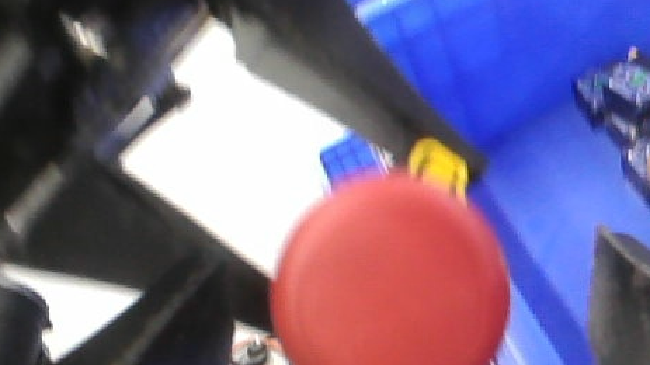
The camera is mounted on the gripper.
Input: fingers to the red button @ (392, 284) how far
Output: 0.9 cm, roughly.
